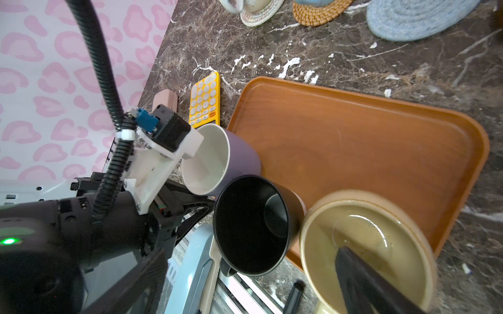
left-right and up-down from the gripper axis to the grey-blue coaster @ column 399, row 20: right: 19.0cm / up: 13.2cm
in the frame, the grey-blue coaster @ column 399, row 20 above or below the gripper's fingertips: above
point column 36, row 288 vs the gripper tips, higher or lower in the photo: lower
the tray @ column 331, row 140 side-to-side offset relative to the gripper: right: 11.4cm
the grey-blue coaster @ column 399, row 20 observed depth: 22.1cm
